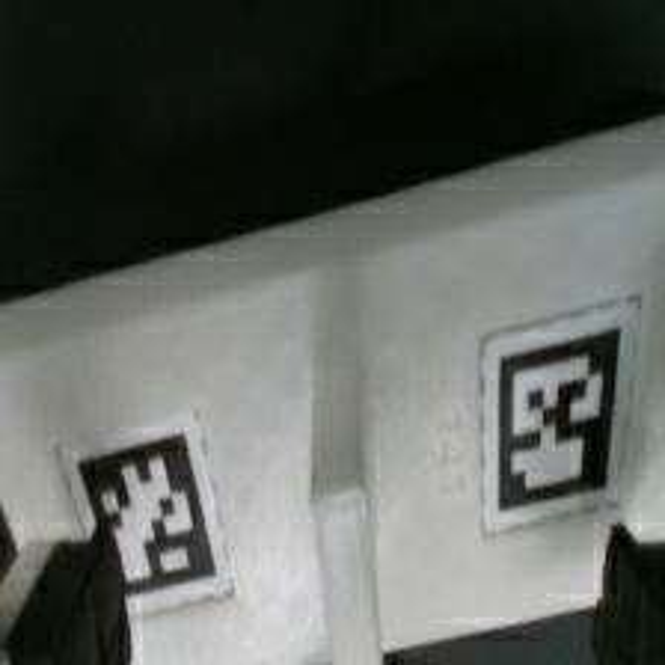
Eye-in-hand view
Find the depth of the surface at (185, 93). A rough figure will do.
0.08 meters

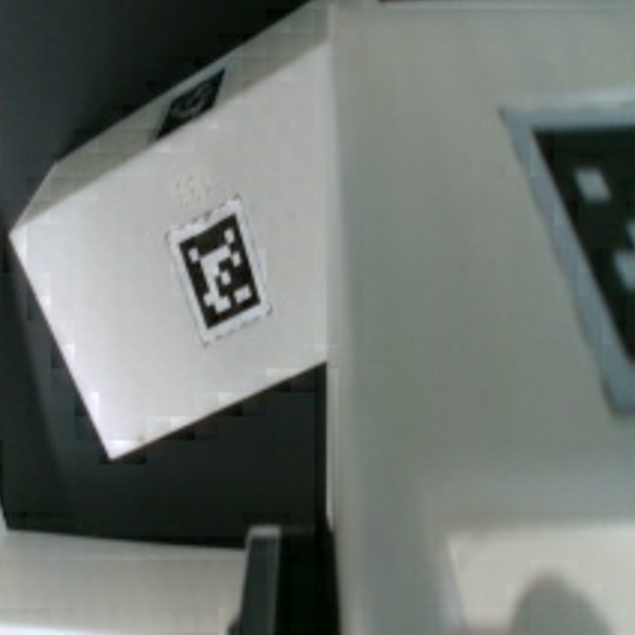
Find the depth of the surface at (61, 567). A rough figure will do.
0.23 meters

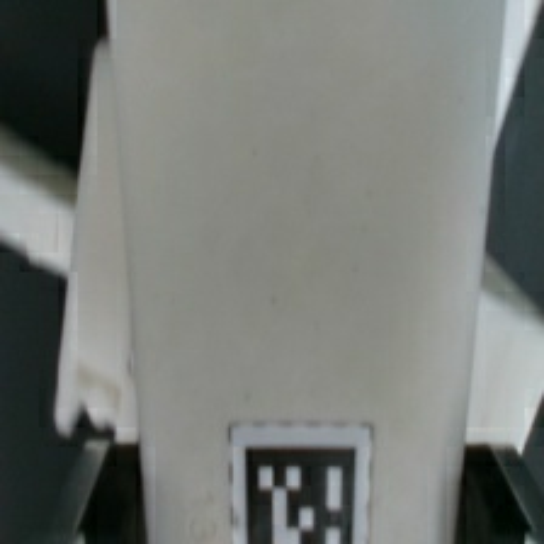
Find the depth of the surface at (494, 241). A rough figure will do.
0.23 meters

